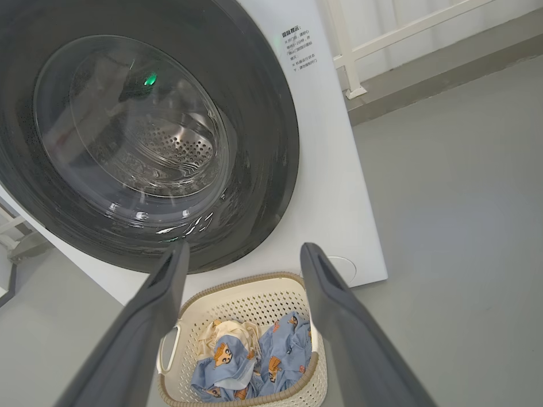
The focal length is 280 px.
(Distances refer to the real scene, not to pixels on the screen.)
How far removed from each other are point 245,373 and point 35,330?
0.890 m

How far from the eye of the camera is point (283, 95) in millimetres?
317

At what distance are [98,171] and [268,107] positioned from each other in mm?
334

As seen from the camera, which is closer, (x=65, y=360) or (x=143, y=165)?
(x=143, y=165)

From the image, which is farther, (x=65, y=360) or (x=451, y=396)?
(x=65, y=360)

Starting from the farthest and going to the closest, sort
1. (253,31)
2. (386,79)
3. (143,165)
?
(386,79)
(143,165)
(253,31)

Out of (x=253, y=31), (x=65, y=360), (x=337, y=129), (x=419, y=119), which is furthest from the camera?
(x=419, y=119)

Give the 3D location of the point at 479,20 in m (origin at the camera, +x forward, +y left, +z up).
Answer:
(1.156, -0.788, 0.697)

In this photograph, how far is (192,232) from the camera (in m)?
0.462

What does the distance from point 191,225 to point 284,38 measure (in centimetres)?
30.1

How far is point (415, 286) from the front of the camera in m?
0.568

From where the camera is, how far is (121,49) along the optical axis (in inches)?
13.16

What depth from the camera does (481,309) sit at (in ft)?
1.631

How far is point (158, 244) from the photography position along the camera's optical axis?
469 mm

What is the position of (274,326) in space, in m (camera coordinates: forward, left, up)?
(0.577, -0.005, -0.244)

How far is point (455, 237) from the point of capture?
2.024ft

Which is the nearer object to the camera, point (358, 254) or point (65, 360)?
point (358, 254)

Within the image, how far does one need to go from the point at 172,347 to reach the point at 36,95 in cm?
46.2

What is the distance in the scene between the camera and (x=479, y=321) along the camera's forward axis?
1.590 feet

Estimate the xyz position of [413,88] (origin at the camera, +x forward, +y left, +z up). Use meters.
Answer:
(1.071, -0.495, 0.407)

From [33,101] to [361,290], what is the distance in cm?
64.0

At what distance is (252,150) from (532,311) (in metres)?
0.487

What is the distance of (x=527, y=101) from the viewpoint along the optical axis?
2.815ft
